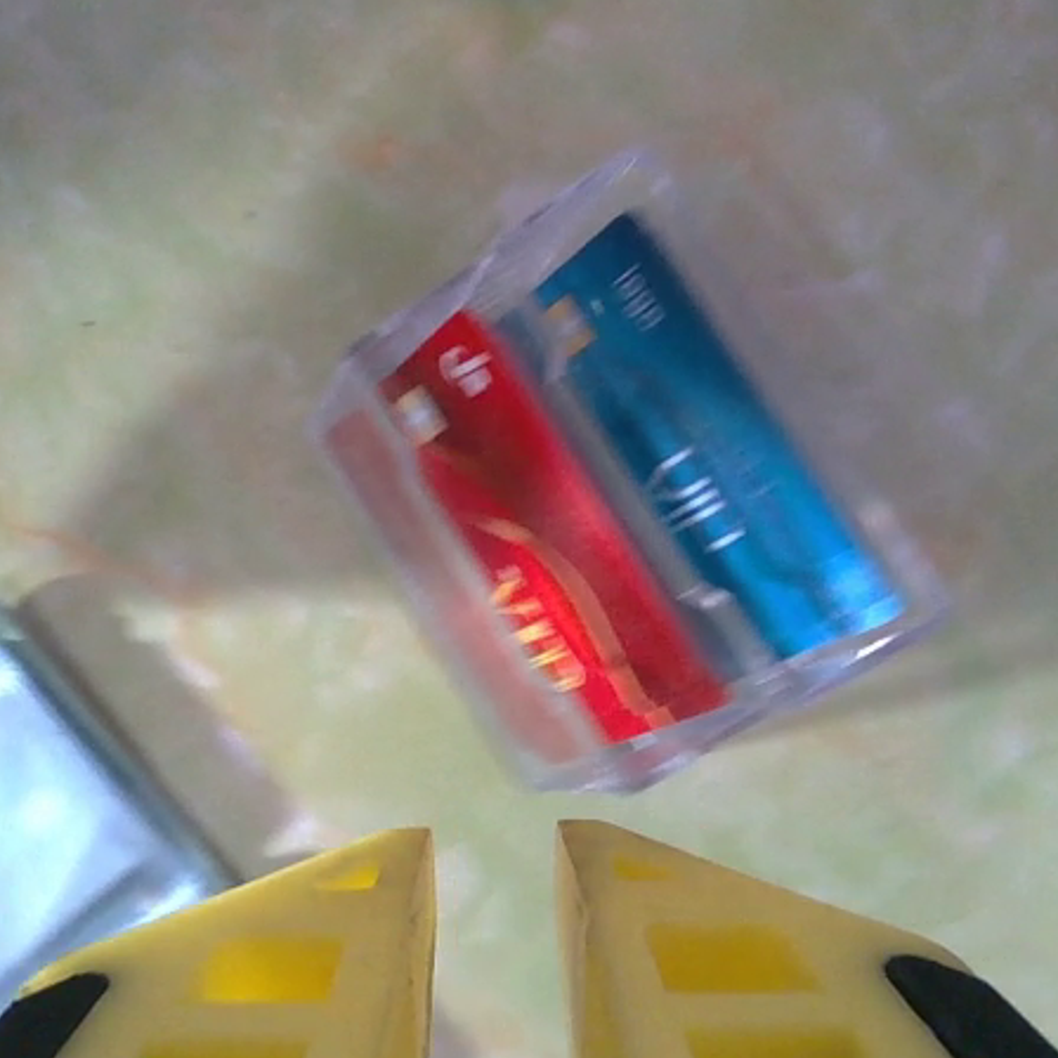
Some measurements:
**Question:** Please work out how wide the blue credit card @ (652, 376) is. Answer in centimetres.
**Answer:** 2.7 cm.

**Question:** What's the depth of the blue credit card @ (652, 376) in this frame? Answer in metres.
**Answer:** 0.173 m.

